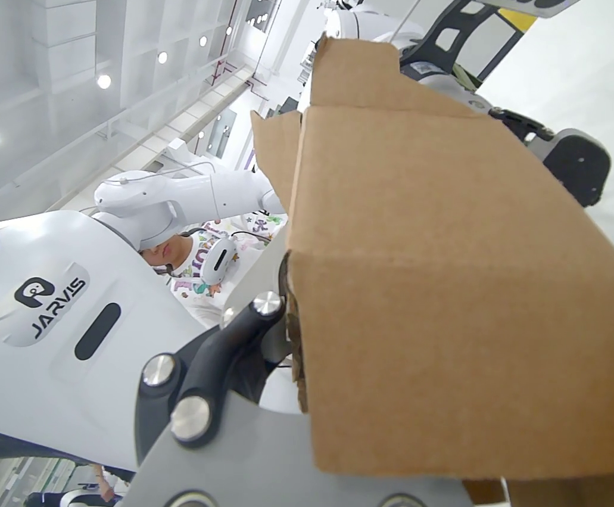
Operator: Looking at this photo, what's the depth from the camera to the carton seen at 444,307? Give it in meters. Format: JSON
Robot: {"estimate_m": 0.05}
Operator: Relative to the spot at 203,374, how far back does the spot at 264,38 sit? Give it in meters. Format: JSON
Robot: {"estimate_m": 5.05}
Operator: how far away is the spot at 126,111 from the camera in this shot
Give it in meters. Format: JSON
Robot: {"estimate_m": 4.40}
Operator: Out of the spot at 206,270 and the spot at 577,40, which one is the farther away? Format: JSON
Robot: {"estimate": "spot at 206,270"}
